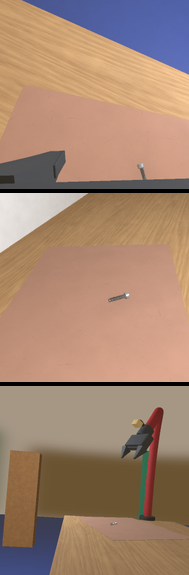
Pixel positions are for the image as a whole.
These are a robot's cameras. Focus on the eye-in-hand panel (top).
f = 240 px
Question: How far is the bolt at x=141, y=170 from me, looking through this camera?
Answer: 16.6 in.

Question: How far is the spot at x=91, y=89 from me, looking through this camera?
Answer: 19.5 in.

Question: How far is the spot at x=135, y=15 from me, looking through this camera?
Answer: 56.1 in.

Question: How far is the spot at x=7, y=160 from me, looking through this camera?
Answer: 17.7 in.

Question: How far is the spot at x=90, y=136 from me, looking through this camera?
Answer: 18.0 in.

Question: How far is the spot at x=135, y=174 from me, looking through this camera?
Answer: 16.9 in.

